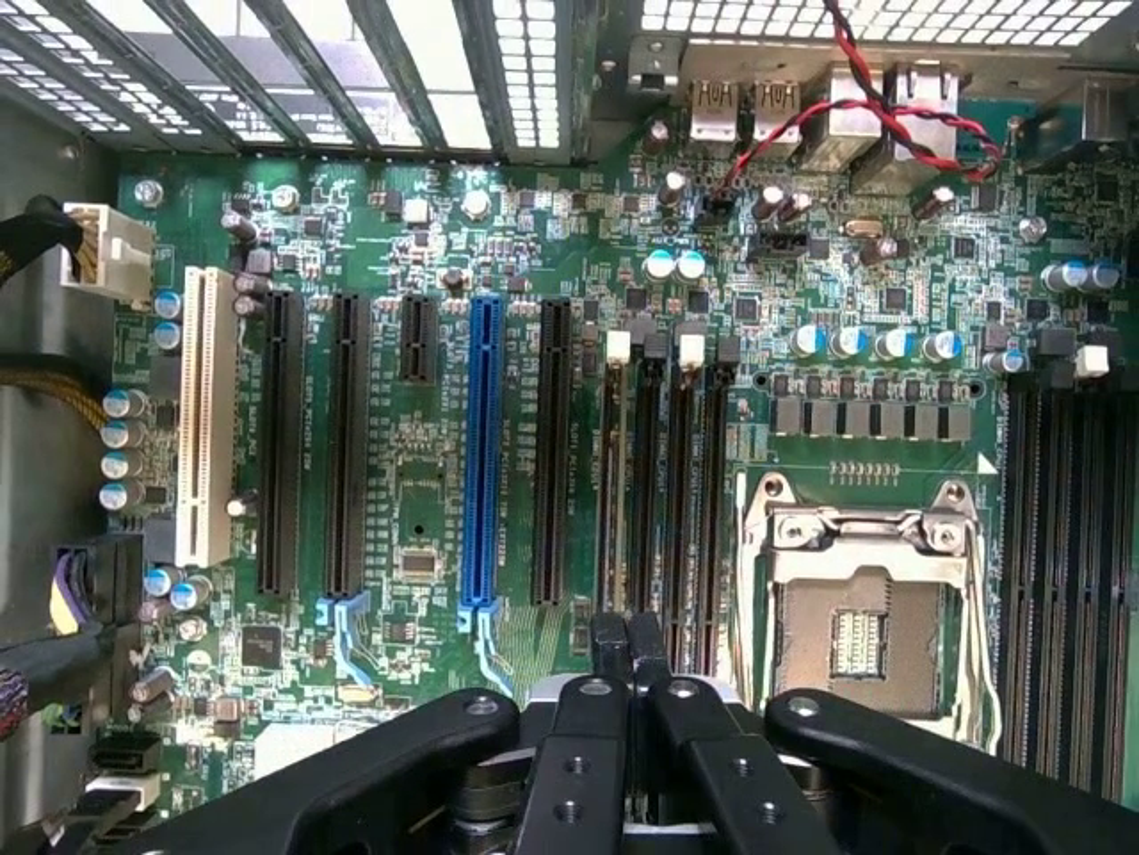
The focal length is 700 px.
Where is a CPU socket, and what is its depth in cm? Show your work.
Pixel: (864, 617)
Edges: (766, 621), (983, 600)
Span in the image = √((983 - 766)² + (621 - 600)²) = 218 px
Physical span ≈ 6.6 cm
Distance from the camera = focal length × physical span / span in the image = 700 × 6.6 / 218 = 21.2 cm
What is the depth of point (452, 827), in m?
0.097
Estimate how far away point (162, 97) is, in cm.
17.6
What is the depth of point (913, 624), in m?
0.211
